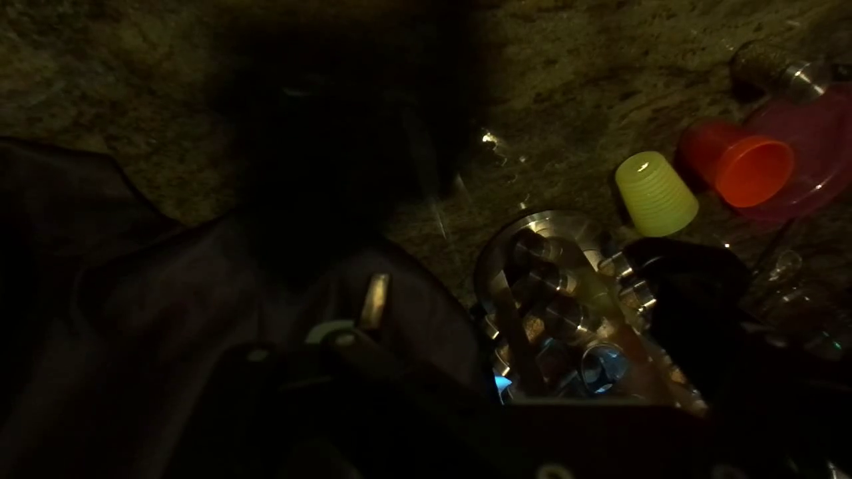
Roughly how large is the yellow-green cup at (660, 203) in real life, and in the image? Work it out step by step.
Actual size: about 10.3 cm
Edges: (636, 154), (675, 232)
Apparent size = sqrt((675 - 636)^2 + (232 - 154)^2) = 87 px
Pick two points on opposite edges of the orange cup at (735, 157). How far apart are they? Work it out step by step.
Actual size: about 7.9 cm
Edges: (721, 196), (746, 130)
Apparent size = sqrt((746 - 721)^2 + (196 - 130)^2) = 71 px
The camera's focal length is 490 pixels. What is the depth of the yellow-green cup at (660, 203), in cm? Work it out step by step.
Distance = focal length * actual size / apparent size = 490 * 10.3 / 87 = 58.0 cm
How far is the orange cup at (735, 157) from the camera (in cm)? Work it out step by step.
Distance = focal length * actual size / apparent size = 490 * 7.9 / 71 = 54.5 cm
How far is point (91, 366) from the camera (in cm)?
52.3
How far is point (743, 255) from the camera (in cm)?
71.9
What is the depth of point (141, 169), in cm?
52.3
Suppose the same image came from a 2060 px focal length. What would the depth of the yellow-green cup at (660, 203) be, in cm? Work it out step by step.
Distance = focal length * actual size / apparent size = 2060 * 10.3 / 87 = 243.9 cm
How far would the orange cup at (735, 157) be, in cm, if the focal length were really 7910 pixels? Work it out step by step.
Distance = focal length * actual size / apparent size = 7910 * 7.9 / 71 = 880.1 cm
